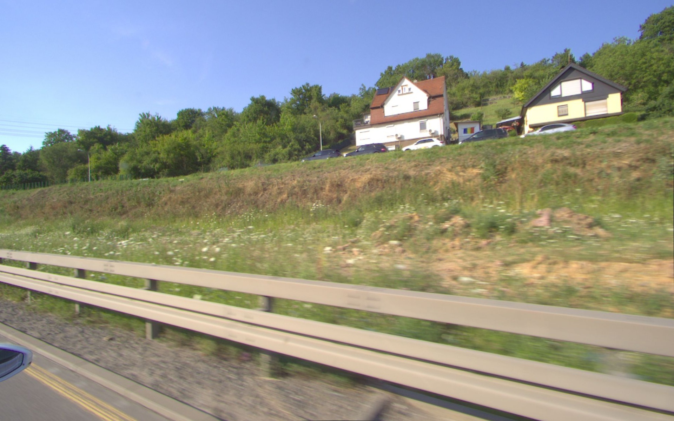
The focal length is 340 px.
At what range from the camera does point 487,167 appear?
70.4 feet

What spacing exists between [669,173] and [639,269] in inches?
533

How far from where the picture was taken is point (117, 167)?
65.8 m

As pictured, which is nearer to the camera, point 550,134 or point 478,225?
point 478,225

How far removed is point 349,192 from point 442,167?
6.60m

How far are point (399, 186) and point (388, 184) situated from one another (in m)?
1.32

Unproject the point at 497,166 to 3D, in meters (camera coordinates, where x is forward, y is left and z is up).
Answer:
(21.00, -9.76, 2.94)

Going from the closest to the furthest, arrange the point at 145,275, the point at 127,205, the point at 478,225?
the point at 145,275
the point at 478,225
the point at 127,205

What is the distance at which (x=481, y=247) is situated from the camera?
392 inches

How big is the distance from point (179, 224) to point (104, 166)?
48636 mm

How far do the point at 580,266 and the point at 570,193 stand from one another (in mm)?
11700

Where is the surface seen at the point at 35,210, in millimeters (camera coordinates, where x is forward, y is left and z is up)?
(37442, 32834, 695)

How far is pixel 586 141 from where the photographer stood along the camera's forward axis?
22.1 meters

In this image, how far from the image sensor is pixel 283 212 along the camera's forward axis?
79.2ft

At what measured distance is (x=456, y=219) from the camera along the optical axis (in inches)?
448

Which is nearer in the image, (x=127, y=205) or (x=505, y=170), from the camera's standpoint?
(x=505, y=170)

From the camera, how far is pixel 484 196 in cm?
1861

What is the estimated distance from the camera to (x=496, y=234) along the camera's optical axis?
10.3 m

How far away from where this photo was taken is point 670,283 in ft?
19.2

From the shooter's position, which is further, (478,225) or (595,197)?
(595,197)

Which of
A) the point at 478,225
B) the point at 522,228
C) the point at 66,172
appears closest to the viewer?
the point at 522,228

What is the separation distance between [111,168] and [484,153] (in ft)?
215

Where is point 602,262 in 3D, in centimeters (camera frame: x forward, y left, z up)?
(652, -502, -84)
